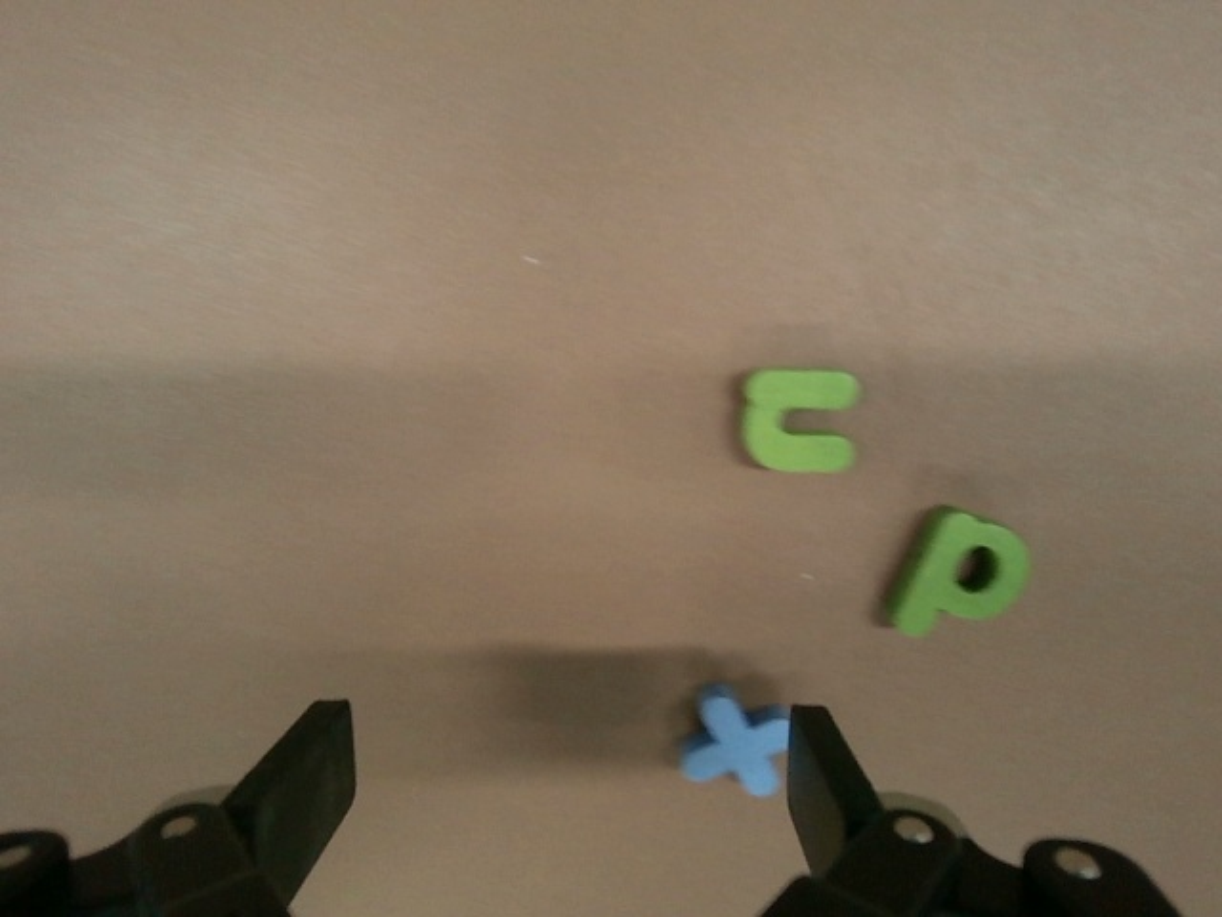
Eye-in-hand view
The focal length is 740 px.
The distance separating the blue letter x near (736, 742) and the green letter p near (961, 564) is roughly 3 in.
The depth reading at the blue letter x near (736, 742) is 7 in.
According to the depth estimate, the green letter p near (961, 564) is 7 in from the camera.
